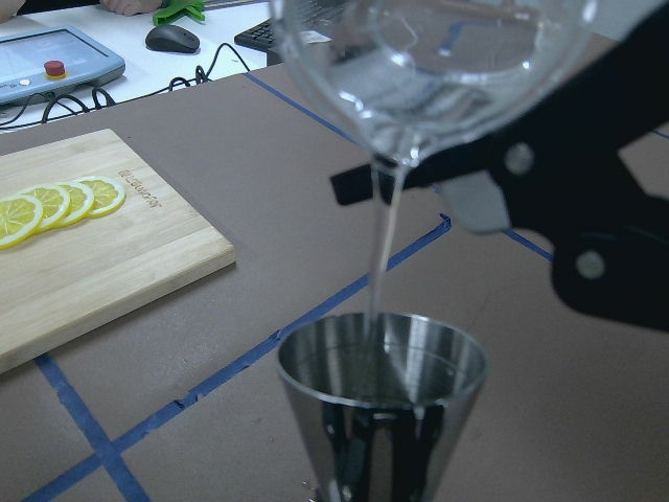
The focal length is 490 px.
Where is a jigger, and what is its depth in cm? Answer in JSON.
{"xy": [387, 443], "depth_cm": 11.6}
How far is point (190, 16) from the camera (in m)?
1.139
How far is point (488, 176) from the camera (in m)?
0.107
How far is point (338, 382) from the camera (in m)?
0.147
